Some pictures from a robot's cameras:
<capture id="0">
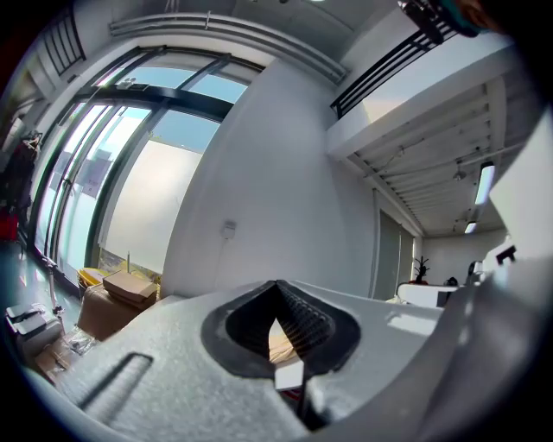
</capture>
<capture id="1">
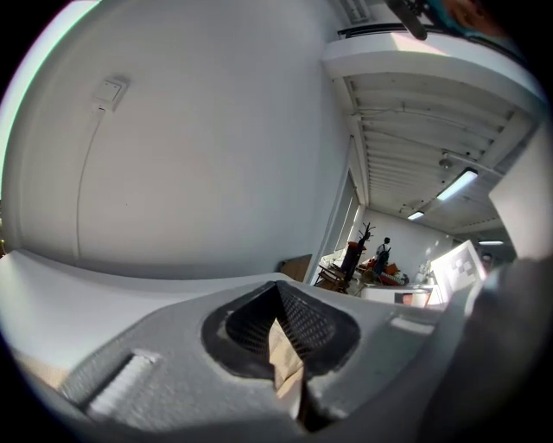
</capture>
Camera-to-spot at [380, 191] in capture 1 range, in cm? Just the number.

334.3

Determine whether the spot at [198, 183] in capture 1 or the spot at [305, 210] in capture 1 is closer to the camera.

spot at [198, 183] in capture 1

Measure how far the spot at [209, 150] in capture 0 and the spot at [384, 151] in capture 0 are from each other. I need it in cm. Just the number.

210.8

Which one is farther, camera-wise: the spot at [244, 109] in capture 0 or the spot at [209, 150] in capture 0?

spot at [244, 109] in capture 0

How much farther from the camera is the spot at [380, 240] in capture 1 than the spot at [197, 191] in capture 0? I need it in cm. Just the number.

347.9

